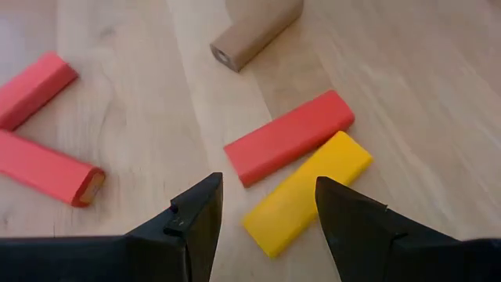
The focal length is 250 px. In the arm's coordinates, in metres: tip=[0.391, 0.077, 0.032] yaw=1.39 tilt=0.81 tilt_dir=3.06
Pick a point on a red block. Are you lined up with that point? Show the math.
Red block: at (289, 136)
Where the gripper would land if lowered straight down: (276, 199)
Offset right in the picture ≈ 0.008 m
Offset up in the picture ≈ 0.034 m
Picture right, in the arm's axes = (cos(yaw), sin(yaw)) = (cos(1.39), sin(1.39)) = (0.180, 0.984)
Picture up, in the arm's axes = (-sin(yaw), cos(yaw)) = (-0.984, 0.180)
Move = offset right × picture right + offset up × picture up = 0.008 × (0.180, 0.984) + 0.034 × (-0.984, 0.180) = (-0.032, 0.014) m
Target = tip + move = (0.391, 0.077) + (-0.032, 0.014) = (0.359, 0.091) m
Distance to move = √((-0.032)² + 0.014²) = 0.035 m
Lined up (within 0.02 m)? 0.035 ≥ 0.02, so no
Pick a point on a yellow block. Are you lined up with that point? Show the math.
Yellow block: at (308, 193)
Where the gripper would land if lowered straight down: (276, 199)
Offset right in the picture ≈ 0.016 m
Offset up in the picture ≈ 0.003 m
Picture right, in the arm's axes = (cos(yaw), sin(yaw)) = (cos(1.39), sin(1.39)) = (0.180, 0.984)
Picture up, in the arm's axes = (-sin(yaw), cos(yaw)) = (-0.984, 0.180)
Move = offset right × picture right + offset up × picture up = 0.016 × (0.180, 0.984) + 0.003 × (-0.984, 0.180) = (0.000, 0.016) m
Target = tip + move = (0.391, 0.077) + (0.000, 0.016) = (0.391, 0.093) m
Distance to move = √(0.000² + 0.016²) = 0.016 m
Lined up (within 0.02 m)? 0.016 < 0.02, so yes
